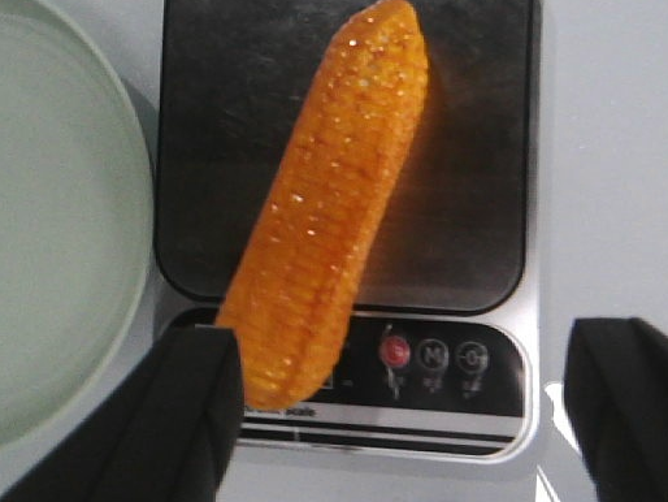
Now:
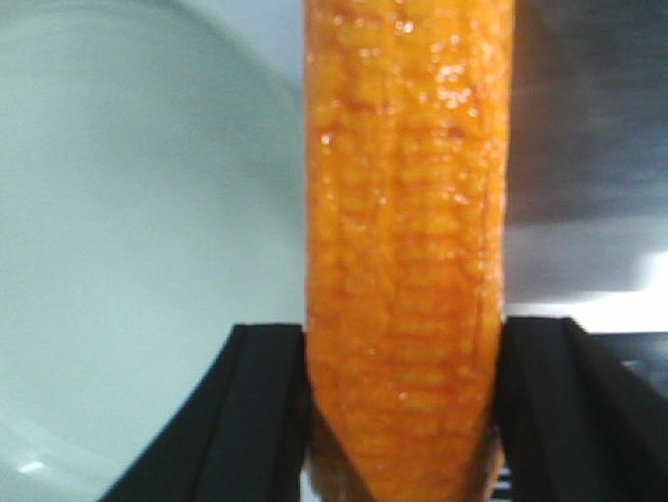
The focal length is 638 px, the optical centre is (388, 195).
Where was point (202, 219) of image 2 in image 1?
[28, 198]
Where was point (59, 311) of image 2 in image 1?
out of view
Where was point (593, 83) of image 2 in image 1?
hidden
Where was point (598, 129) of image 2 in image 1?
hidden
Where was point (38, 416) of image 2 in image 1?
out of view
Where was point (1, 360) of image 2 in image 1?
out of view
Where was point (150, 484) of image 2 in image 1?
on the gripper
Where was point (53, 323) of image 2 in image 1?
out of view
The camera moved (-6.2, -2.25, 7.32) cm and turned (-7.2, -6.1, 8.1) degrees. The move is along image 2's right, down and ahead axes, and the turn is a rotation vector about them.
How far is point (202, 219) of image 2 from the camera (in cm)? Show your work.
Match in image 1: (28, 198)
Lens distortion: small
Without the rotation = (28, 198) rotated by (7.2, 6.1, -8.1) degrees = (110, 163)
Shift in x = 110 - 202 = -92 px
Pixels from centre = 110 - 388 = -278 px
Depth = (focal length × move right - pixels from centre × move ahead) / shift = (638 × (-6.2) - (-278) × 7.32) / (-92) = (-3955.6 - (-2034.96)) / (-92) = -1920.64 / (-92) = 20.9 cm
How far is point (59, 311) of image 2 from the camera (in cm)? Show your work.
Match in image 1: out of view, so can't triangulate
Estimated depth ≈ 23.4 cm
